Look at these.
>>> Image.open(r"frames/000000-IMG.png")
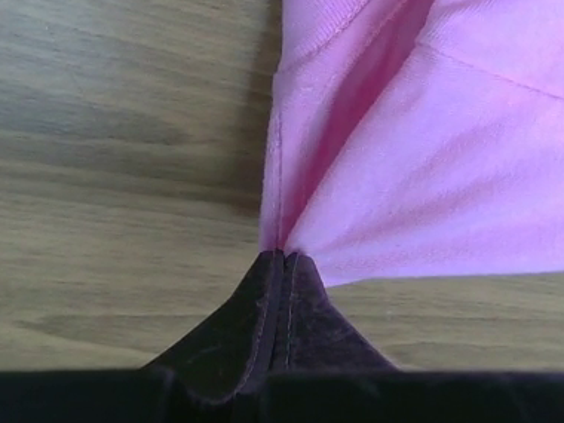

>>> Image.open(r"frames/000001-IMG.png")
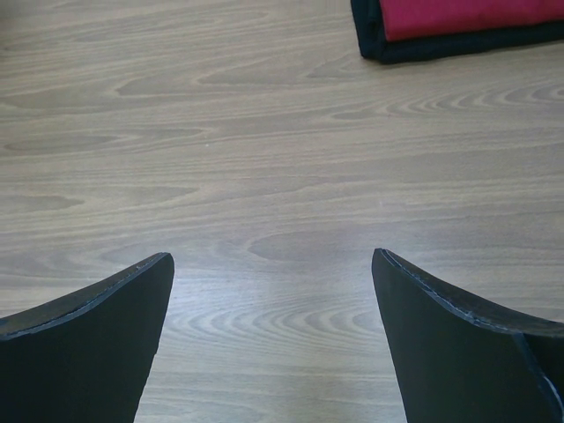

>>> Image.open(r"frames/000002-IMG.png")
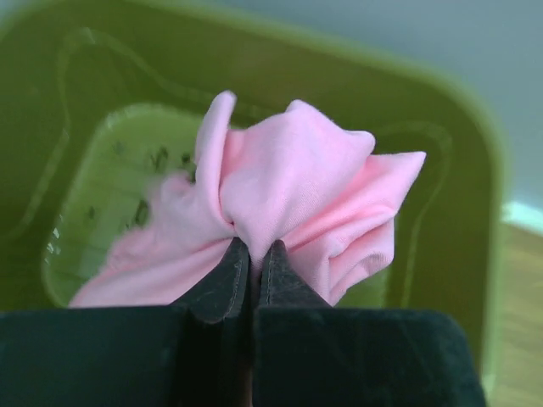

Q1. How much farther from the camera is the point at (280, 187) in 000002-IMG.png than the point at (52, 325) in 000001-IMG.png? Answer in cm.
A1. 5.6 centimetres

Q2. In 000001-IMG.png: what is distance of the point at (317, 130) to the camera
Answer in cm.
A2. 37.1 centimetres

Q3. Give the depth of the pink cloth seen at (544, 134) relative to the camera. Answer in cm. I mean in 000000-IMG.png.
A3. 16.4 centimetres

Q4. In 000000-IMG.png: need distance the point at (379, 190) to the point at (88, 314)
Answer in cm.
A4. 9.7 centimetres

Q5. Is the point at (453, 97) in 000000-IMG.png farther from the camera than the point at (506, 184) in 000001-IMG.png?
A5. No

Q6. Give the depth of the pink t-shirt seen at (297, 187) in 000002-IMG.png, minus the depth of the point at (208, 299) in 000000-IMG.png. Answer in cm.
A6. -5.2 centimetres

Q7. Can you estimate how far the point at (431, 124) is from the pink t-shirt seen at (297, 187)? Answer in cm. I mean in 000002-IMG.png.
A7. 20.5 centimetres

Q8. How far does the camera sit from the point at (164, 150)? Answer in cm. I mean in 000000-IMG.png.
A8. 15.5 centimetres

